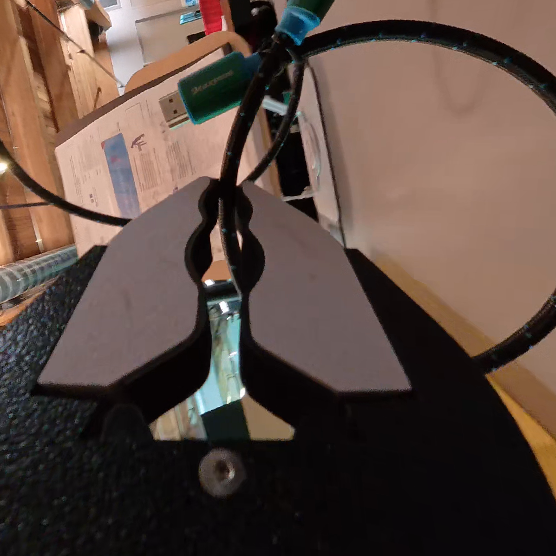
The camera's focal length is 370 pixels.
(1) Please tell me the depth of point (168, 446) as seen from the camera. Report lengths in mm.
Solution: Maybe 55 mm.
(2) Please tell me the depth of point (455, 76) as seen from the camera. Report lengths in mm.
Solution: Maybe 203 mm.
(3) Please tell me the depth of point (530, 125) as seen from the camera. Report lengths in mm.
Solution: Maybe 167 mm.
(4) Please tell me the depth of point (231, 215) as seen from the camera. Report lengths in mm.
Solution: Maybe 127 mm.
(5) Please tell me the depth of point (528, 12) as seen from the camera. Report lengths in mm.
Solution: Maybe 148 mm.
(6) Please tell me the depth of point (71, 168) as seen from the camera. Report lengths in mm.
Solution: Maybe 648 mm.
